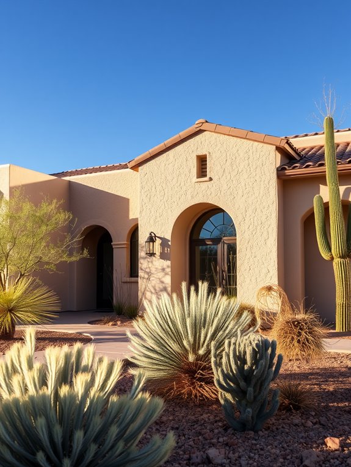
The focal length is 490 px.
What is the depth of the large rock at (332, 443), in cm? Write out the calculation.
Endpoints: (324, 443), (340, 443)
Real size ≈ 12.0 cm
Size in pixels = 340 - 324 = 16 px
Distance = focal length * real size / size in pixels = 490 * 12.0 / 16 = 367.5 cm
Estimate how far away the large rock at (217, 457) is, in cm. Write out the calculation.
Endpoints: (206, 456), (224, 456)
Real size ≈ 13.1 cm
Size in pixels = 224 - 206 = 18 px
Distance = focal length * real size / size in pixels = 490 * 13.1 / 18 = 356.6 cm
